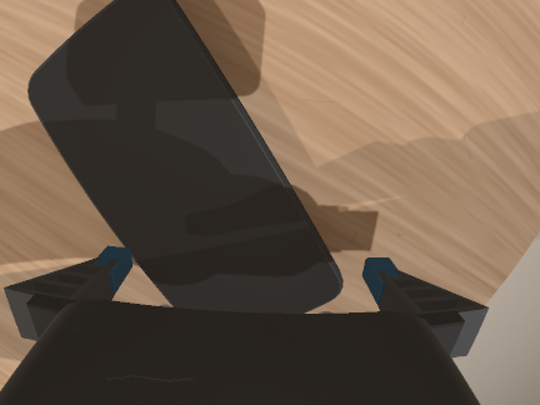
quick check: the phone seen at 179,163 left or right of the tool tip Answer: left
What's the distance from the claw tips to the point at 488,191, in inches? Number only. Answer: 4.5
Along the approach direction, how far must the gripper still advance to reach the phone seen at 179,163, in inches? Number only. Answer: 0.6
